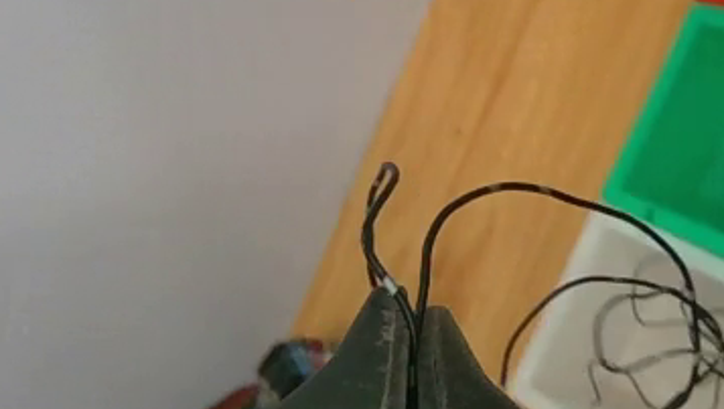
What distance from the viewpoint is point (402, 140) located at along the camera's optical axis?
736 millimetres

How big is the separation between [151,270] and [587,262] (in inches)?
14.03

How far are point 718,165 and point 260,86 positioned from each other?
0.350 meters

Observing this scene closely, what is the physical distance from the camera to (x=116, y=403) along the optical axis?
2.336 ft

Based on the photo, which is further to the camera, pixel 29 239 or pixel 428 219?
pixel 428 219

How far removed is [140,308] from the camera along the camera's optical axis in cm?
69.5

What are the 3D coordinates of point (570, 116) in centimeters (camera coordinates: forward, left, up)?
(61.3, -14.9, 6.3)

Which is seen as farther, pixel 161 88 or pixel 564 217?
pixel 161 88

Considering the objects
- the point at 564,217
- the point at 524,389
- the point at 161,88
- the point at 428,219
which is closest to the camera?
the point at 524,389

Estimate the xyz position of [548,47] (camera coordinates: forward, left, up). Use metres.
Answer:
(0.643, -0.139, 0.117)

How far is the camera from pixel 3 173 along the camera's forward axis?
0.603 meters

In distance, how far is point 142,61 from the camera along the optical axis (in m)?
0.633

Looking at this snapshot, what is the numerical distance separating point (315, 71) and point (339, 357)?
618 millimetres

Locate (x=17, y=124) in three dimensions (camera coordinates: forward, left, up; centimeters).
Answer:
(59.9, 22.9, 5.4)

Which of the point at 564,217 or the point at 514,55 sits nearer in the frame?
the point at 564,217

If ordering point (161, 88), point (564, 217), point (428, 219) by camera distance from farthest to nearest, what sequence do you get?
point (428, 219)
point (161, 88)
point (564, 217)

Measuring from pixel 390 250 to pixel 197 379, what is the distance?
198 mm

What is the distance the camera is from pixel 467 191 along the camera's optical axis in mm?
666

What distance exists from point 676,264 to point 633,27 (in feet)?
0.598

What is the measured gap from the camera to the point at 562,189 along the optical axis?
0.601 metres

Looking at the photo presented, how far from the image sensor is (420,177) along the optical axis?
2.323 feet

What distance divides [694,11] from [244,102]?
1.155ft

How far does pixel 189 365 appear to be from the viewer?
0.739 m
